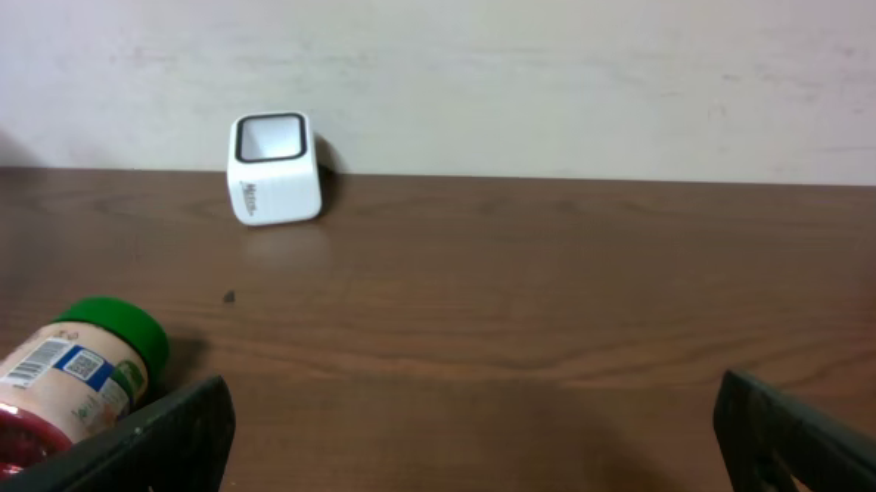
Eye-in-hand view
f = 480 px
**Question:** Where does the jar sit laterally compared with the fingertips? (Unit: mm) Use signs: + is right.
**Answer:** -201

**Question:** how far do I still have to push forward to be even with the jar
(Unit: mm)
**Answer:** 122

